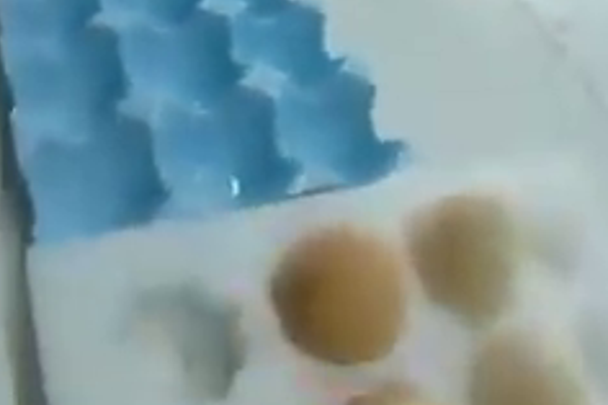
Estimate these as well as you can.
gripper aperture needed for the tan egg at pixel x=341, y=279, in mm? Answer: 40
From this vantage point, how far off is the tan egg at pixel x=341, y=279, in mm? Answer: 154
